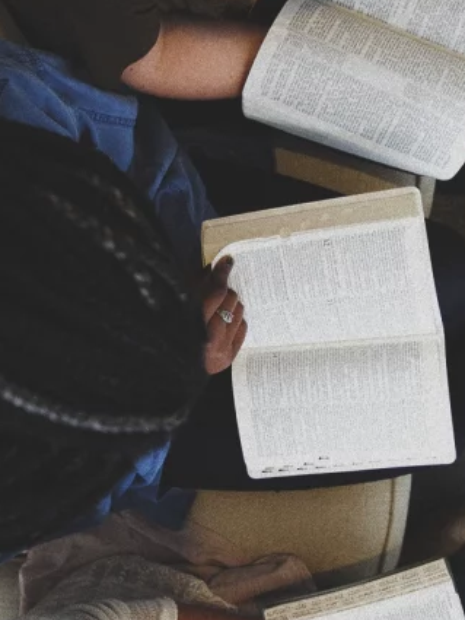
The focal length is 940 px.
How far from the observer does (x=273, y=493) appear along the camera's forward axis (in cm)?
112

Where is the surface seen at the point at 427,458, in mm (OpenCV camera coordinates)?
(202, 153, 965)

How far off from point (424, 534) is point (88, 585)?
1.59 feet

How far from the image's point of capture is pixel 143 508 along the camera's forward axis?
1.10 meters

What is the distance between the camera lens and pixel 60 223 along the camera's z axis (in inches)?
23.2

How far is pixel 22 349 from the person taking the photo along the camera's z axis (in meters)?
0.56

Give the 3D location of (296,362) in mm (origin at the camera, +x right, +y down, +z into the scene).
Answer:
(66, 54, 965)

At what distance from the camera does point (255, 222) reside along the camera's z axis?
3.09 feet

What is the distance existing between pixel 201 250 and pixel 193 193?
0.06 m

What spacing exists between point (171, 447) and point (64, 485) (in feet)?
1.44

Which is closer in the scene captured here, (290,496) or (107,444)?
(107,444)

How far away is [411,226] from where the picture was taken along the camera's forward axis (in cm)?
90

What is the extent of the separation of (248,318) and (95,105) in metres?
0.27

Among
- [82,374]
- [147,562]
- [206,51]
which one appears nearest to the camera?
[82,374]

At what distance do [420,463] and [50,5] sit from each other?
57 centimetres

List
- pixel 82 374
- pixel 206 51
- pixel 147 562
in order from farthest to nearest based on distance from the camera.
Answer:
pixel 147 562 → pixel 206 51 → pixel 82 374

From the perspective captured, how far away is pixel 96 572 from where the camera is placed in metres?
1.09

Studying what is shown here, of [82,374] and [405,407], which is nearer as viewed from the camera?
[82,374]

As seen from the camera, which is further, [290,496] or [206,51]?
[290,496]

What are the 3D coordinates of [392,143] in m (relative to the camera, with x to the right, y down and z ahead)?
(0.17, -0.17, 0.96)

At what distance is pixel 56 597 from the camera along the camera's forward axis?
1.06 meters

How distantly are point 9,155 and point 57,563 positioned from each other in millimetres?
638

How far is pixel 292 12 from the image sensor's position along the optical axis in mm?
965
